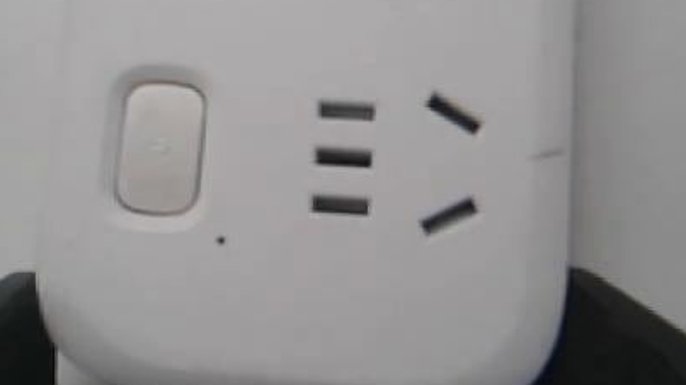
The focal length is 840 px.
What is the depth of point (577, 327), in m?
0.11
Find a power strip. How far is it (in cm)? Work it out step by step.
Location: (307, 212)
Opposite edges: (62, 78), (569, 95)
Span in the image = √((569 − 62)² + (95 − 78)²) = 507 px
Physical span ≈ 6.7 cm
Depth = focal length × physical span ÷ span in the image = 840 × 6.7 ÷ 507 = 11.1 cm
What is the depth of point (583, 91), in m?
0.14
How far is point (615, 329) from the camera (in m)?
0.10
